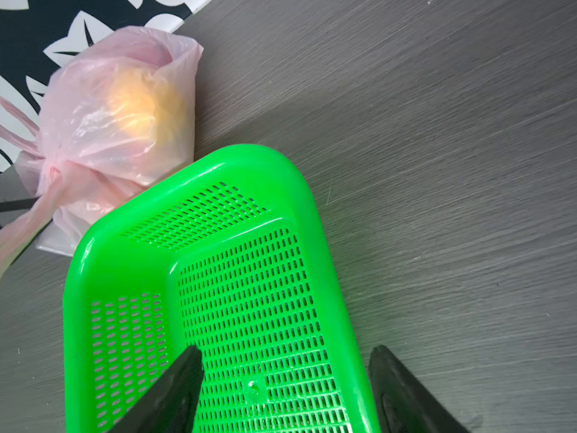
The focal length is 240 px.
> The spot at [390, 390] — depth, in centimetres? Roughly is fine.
8 centimetres.
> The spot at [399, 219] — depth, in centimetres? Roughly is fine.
22 centimetres.
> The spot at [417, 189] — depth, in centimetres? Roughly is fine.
21 centimetres.
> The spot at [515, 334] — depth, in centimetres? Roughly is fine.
17 centimetres.
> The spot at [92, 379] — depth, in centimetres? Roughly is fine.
23 centimetres.
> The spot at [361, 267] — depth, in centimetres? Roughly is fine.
23 centimetres.
